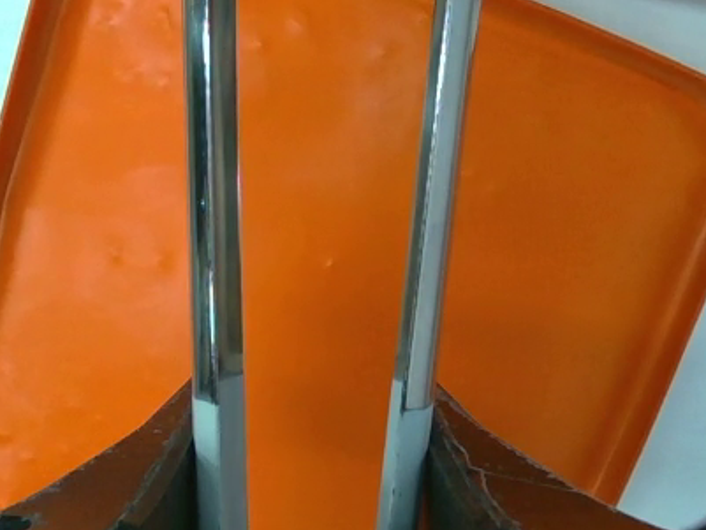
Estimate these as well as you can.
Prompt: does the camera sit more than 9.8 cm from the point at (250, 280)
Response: Yes

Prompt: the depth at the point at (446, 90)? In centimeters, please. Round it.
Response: That's 11 cm.

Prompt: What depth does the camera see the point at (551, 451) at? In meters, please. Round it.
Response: Its depth is about 0.22 m.

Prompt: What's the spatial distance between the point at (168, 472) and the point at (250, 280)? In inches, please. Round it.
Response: I'd say 5 in.

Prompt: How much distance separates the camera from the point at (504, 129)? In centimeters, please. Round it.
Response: Its depth is about 20 cm.

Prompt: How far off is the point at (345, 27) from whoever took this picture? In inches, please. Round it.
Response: The point at (345, 27) sits about 8 in away.

